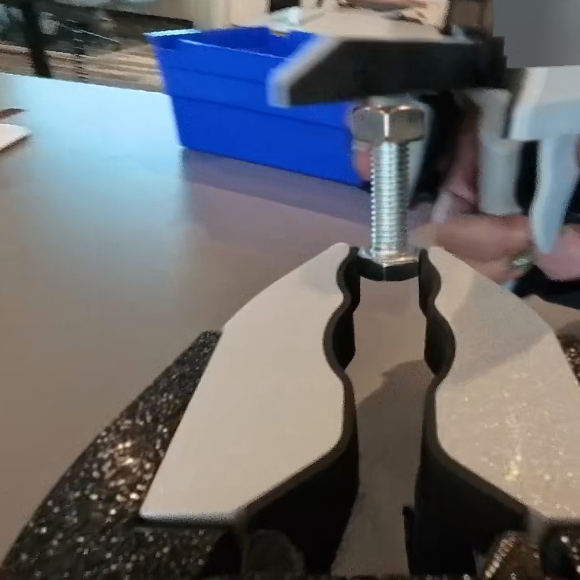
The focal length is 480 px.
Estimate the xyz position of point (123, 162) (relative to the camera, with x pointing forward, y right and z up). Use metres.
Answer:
(0.486, -0.145, 0.118)

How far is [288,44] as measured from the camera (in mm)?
607

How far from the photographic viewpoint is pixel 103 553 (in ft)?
0.214

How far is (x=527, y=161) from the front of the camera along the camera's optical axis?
0.160 m

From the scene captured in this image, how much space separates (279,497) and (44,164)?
474 mm

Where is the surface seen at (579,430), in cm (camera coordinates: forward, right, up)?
(6.7, 4.6, -2.2)

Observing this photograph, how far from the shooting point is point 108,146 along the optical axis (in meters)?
0.522

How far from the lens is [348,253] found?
121 millimetres

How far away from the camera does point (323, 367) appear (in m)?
0.087

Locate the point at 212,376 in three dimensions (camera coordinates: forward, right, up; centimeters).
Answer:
(8.9, -1.2, -1.5)

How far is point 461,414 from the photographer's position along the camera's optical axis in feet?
0.241

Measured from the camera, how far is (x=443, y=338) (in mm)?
92

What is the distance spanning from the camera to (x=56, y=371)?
0.816 feet
